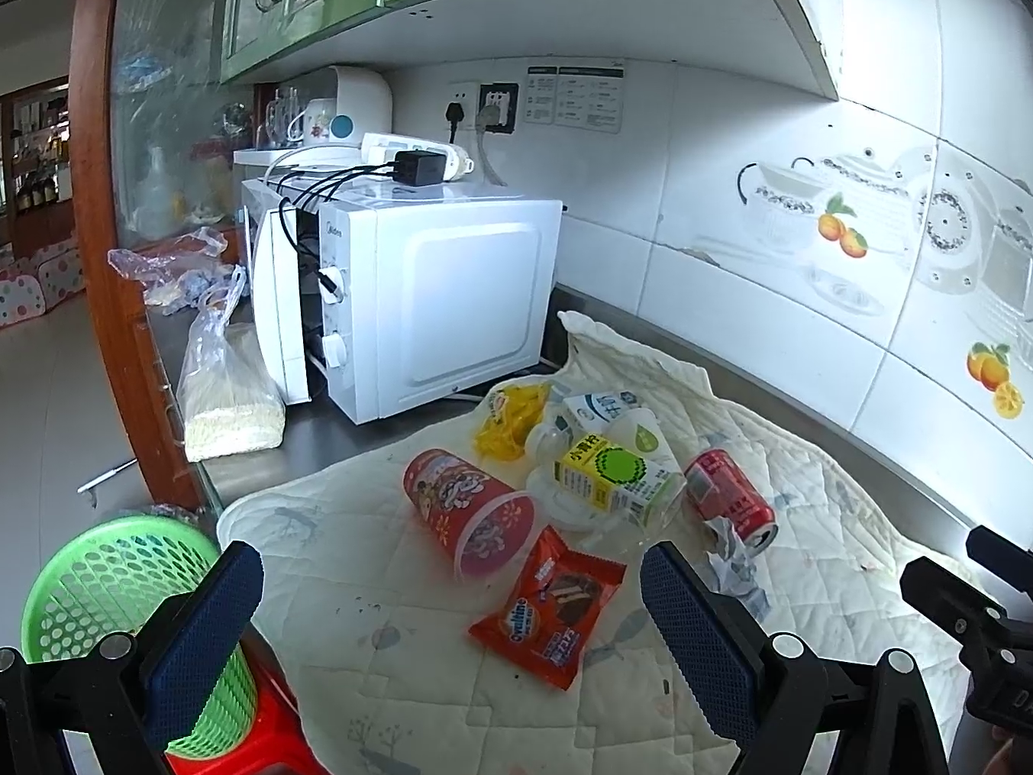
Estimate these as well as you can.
- need width of the yellow wrapper at (x=509, y=421)
Measure in inches. Round it. Format: JSON
- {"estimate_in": 2}
- Looking at this picture, how long is the yellow wrapper at (x=509, y=421) (inches)? Round it. Format: JSON
- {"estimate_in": 3}
- gripper aperture needed for the red plastic cup (inches)? Round it. Format: JSON
- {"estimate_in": 3}
- Is the red soda can or the white quilted cloth the nearer one? Format: JSON
- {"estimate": "white quilted cloth"}
- distance camera the orange snack wrapper at (x=549, y=608)
Measure in inches. Round it. Format: JSON
- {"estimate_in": 12}
- How far away does the green basket sit from the point where this was shot (inches)? Round it. Format: JSON
- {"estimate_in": 19}
